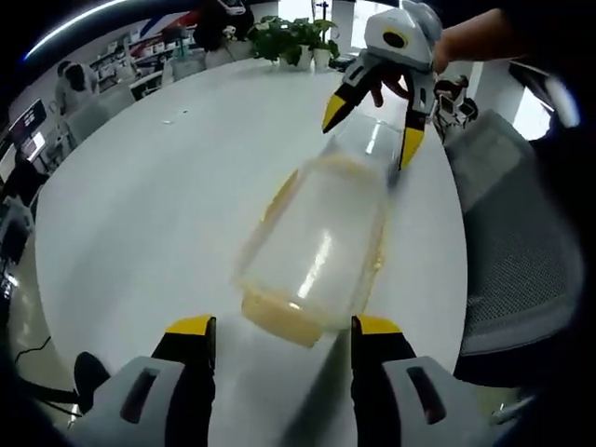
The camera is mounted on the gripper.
1. The spot at 363,224 is how far from the camera in m? Answer in a sentence.
Its depth is about 0.191 metres.
2. The spot at 381,104 is how far from the camera in m? Answer in a sentence.
Its depth is about 0.230 metres.
3. The spot at 429,310 is how far from the camera in m? Answer in a sentence.
Its depth is about 0.137 metres.
4. The spot at 163,174 is how far from the camera in m? Answer in a sentence.
Its depth is about 0.237 metres.
5. The spot at 154,97 is how far from the camera in m? Answer in a sentence.
Its depth is about 0.580 metres.
6. The spot at 429,293 is how far from the camera in m? Answer in a sentence.
Its depth is about 0.146 metres.
7. From this vantage point, how far off is the spot at 292,236 in m? Answer in a sentence.
I'd say 0.182 metres.
